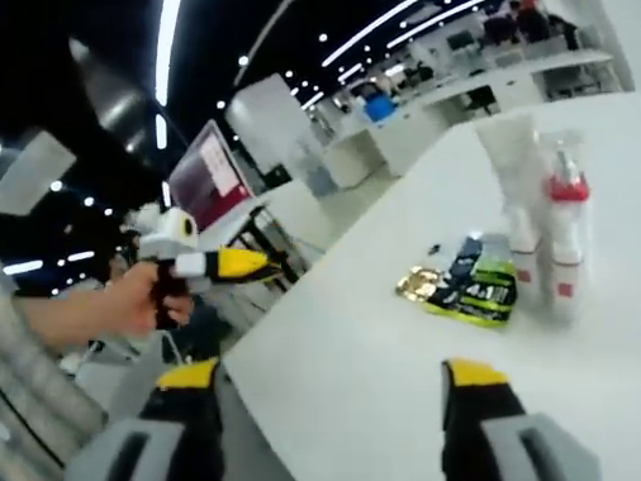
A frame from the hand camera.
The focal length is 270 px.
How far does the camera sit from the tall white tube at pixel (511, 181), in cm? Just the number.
18.0
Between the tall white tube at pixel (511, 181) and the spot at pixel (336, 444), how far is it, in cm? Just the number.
30.5
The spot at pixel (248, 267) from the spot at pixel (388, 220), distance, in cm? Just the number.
39.6
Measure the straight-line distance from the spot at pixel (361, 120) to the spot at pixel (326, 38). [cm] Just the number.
249.6
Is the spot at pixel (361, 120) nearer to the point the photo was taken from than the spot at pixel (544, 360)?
No.
